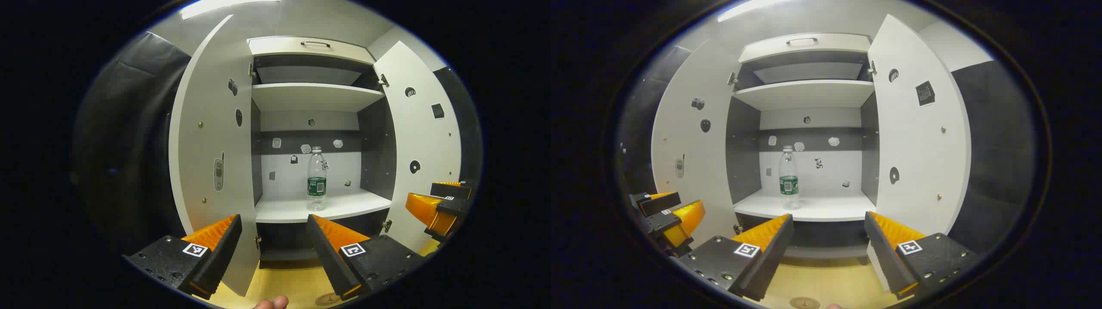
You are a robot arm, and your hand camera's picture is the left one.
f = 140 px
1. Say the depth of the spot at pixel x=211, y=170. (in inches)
~6.0 in
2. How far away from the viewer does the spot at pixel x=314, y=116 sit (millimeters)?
~597 mm
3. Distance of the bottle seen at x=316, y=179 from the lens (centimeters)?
~38.2 cm
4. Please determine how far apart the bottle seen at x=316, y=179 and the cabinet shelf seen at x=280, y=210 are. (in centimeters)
~15.7 cm
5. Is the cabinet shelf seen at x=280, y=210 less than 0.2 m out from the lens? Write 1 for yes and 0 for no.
0
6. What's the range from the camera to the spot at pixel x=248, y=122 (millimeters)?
~333 mm
